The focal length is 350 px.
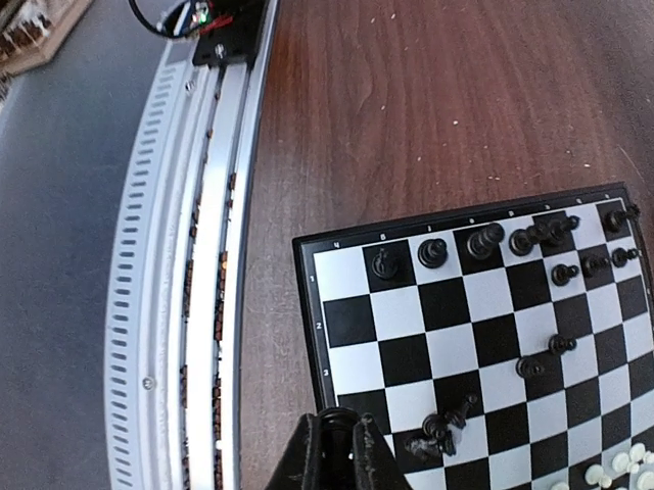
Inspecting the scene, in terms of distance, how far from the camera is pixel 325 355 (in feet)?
0.717

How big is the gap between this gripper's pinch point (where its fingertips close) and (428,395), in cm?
13.5

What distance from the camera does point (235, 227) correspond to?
0.264 m

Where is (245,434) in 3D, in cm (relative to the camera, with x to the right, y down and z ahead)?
(-6.4, 14.3, 22.6)

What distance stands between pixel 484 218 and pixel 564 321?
0.094 m

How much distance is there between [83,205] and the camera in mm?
288

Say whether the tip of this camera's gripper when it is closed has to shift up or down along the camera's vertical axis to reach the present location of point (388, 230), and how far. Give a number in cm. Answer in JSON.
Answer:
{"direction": "up", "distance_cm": 6.3}

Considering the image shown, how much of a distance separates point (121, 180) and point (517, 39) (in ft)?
1.376

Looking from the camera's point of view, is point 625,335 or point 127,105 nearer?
point 625,335

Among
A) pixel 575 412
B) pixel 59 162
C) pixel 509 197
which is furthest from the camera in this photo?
pixel 59 162

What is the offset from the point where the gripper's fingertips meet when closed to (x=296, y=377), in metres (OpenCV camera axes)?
(-0.027, 0.041, 0.141)

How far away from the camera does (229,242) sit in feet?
0.859

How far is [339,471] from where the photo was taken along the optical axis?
6.8cm

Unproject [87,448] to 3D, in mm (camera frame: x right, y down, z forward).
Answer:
(-231, 195, 230)

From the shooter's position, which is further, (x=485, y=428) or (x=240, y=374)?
(x=240, y=374)

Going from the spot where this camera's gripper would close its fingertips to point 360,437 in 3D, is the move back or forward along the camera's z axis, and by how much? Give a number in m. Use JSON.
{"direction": "back", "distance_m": 0.018}

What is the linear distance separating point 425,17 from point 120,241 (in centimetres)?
36.7

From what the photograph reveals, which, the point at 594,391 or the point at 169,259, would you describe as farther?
the point at 169,259

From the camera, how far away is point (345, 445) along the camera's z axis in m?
0.075

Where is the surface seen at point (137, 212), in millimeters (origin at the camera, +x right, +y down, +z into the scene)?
(-174, -26, 276)

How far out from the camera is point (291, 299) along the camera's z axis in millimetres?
246

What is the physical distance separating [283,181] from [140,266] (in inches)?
5.59

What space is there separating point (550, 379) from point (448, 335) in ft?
0.277

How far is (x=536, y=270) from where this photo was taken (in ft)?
0.697

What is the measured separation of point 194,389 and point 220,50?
1.009ft

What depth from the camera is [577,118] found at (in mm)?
251

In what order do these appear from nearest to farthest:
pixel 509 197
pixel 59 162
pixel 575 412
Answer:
pixel 575 412 → pixel 509 197 → pixel 59 162
